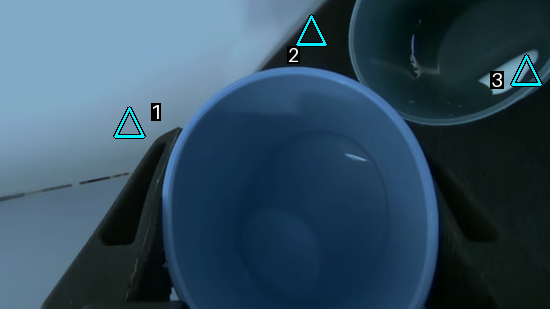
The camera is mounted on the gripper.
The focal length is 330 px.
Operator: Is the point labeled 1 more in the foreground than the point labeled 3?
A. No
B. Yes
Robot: A. No
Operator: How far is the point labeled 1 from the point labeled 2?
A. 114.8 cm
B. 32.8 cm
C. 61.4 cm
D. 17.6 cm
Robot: D. 17.6 cm
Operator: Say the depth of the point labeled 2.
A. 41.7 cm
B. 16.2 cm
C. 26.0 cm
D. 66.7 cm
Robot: C. 26.0 cm
